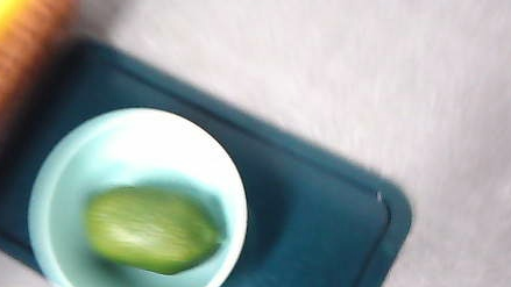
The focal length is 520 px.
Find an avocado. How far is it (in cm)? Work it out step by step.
Pixel: (155, 228)
Edges: (83, 212), (219, 244)
Size in pixels = √((219 - 83)² + (244 - 212)²) = 140 px
Real size ≈ 8.1 cm
Distance from the camera = focal length × real size / size in pixels = 520 × 8.1 / 140 = 30.1 cm
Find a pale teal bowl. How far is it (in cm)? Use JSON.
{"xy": [51, 207], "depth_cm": 30.5}
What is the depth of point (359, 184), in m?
0.330
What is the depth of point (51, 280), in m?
0.348
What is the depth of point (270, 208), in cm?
33.6
